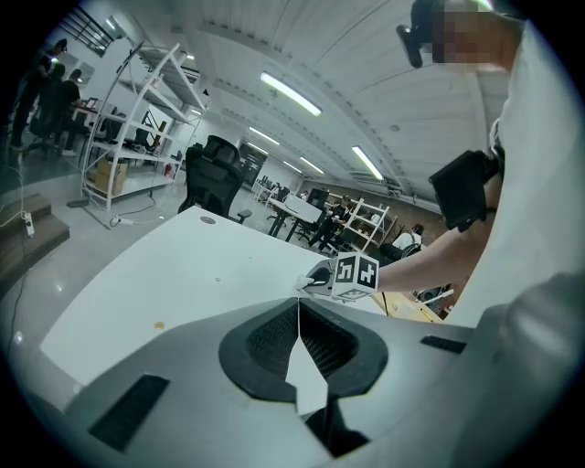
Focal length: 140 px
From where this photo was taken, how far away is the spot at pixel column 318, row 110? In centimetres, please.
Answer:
Roughly 182 cm from the viewpoint.
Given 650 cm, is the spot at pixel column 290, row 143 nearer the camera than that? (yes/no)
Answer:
yes
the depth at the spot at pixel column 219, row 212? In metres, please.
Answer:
0.94 m from the camera.
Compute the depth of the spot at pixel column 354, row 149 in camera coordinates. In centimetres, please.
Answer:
Depth: 248 cm.
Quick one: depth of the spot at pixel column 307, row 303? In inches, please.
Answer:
Depth: 4 in.
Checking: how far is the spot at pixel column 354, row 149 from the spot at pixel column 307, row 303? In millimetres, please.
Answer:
The distance is about 3209 mm.
